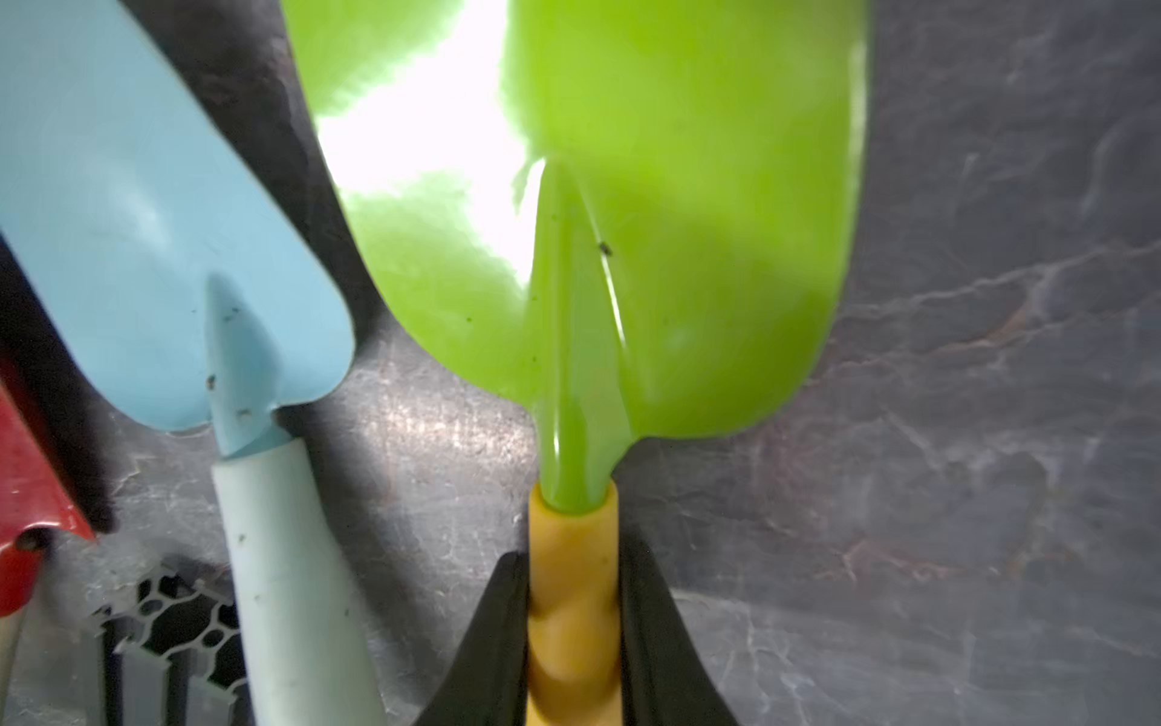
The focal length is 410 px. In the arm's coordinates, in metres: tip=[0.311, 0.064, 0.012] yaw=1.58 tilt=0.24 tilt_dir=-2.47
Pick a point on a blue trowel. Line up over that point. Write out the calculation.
Blue trowel: pixel (157, 251)
Where the gripper would land: (574, 583)
Gap right in the picture ≈ -0.095 m
Gap up in the picture ≈ 0.069 m
Picture right, in the arm's axes = (cos(yaw), sin(yaw)) = (cos(1.58), sin(1.58)) = (-0.009, 1.000)
Picture up, in the arm's axes = (-sin(yaw), cos(yaw)) = (-1.000, -0.009)
Move = gap right · picture right + gap up · picture up = -0.095 · (-0.009, 1.000) + 0.069 · (-1.000, -0.009) = (-0.068, -0.096) m
Target = tip + move = (0.311, 0.064) + (-0.068, -0.096) = (0.243, -0.032) m
Distance to move = √((-0.068)² + (-0.096)²) = 0.118 m
Already lined up (within 0.02 m)? 0.118 ≥ 0.02, so no
